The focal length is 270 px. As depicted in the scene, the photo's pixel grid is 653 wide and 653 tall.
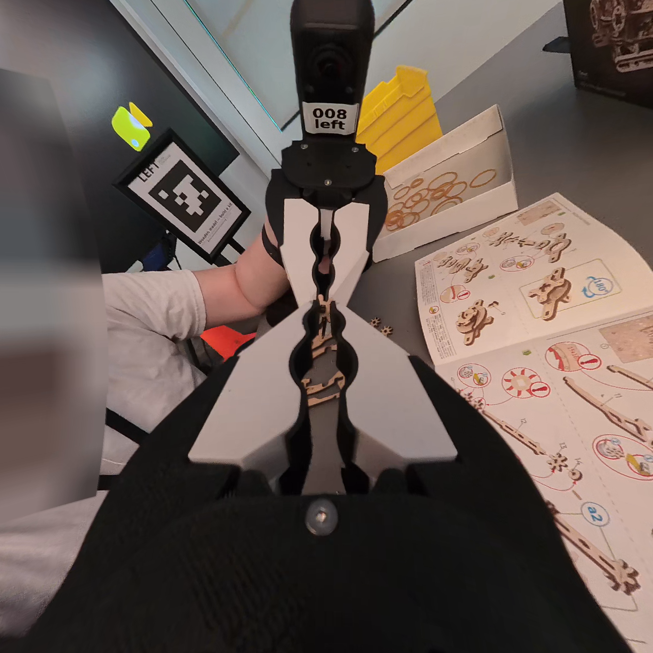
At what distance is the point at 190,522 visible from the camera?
0.05 meters

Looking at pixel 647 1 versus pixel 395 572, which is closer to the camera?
pixel 395 572

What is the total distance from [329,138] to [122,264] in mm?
1915

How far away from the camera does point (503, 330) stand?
0.21m

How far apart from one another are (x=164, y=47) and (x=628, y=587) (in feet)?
10.07

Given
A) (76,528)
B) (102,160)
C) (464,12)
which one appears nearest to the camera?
(76,528)

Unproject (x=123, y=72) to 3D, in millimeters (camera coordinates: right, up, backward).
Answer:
(-806, 1012, -1090)

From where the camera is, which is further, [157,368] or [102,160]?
[102,160]

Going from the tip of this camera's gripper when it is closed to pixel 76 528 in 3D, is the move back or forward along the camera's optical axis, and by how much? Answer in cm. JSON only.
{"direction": "forward", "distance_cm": 12.4}

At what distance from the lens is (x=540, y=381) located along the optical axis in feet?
0.59

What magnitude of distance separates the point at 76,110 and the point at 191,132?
473 millimetres

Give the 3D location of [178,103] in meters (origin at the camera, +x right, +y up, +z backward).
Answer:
(-0.626, 0.944, -1.160)

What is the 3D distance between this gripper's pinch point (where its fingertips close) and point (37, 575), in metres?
0.37

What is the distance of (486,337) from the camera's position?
215 mm

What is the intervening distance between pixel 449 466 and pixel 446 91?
3065 mm

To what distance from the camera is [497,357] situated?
20.6cm

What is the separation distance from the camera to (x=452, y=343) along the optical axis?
22.9 centimetres

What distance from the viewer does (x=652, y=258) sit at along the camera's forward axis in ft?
0.59

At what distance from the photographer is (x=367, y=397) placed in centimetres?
7.9

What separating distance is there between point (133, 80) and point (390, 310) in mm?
1525

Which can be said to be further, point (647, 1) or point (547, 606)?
point (647, 1)

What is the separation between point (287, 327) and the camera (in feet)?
0.36

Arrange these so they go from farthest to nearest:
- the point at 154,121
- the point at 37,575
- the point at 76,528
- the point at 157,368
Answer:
the point at 154,121 > the point at 157,368 > the point at 76,528 > the point at 37,575

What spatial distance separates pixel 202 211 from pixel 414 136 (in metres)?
0.69

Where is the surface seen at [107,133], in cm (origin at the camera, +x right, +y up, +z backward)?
(-98.8, 86.9, -123.5)

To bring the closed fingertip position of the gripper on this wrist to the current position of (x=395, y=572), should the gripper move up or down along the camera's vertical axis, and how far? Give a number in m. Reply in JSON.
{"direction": "down", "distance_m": 0.052}

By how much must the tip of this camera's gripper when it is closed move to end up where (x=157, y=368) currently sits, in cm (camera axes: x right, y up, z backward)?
(-24.5, -7.5, -24.7)
